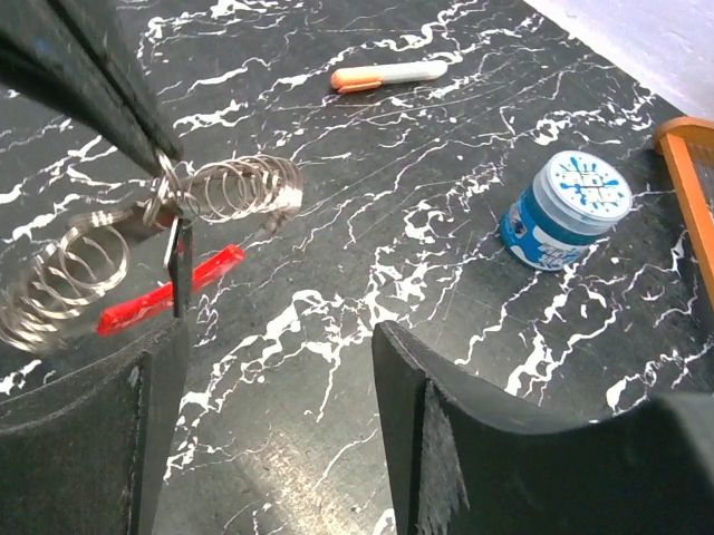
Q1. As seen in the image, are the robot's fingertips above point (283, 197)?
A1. no

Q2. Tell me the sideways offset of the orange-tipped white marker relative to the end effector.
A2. right: 5.8 centimetres

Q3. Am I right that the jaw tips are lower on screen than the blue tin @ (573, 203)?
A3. yes

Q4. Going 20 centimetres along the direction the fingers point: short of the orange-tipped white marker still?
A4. yes

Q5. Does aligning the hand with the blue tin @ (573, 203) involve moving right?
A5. yes

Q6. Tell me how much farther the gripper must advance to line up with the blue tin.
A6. roughly 16.1 centimetres

